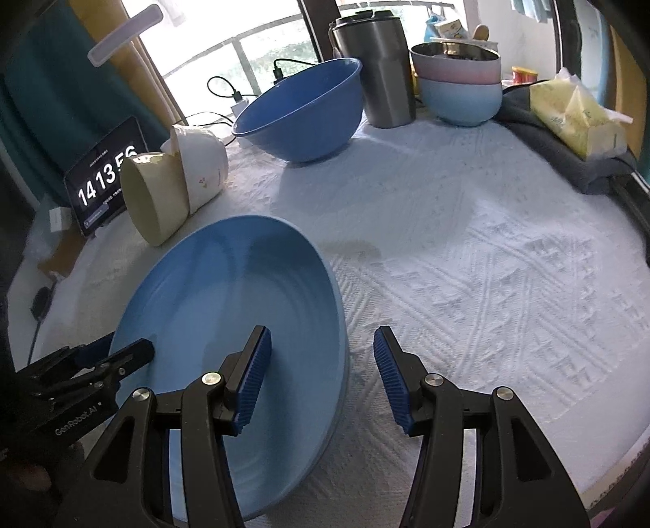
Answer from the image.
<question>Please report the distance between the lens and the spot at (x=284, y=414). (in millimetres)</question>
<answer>109 mm or so.</answer>
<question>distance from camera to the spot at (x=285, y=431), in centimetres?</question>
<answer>The camera is 10.4 cm from the spot at (x=285, y=431).</answer>
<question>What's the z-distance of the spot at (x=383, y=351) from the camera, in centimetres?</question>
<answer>Approximately 10.3 cm.</answer>
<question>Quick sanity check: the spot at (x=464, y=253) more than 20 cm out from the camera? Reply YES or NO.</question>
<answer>NO</answer>
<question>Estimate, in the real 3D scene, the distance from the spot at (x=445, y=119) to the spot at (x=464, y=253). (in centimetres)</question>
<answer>Just about 21.7 cm.</answer>
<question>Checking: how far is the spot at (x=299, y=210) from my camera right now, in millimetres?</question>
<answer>The spot at (x=299, y=210) sits about 227 mm away.</answer>
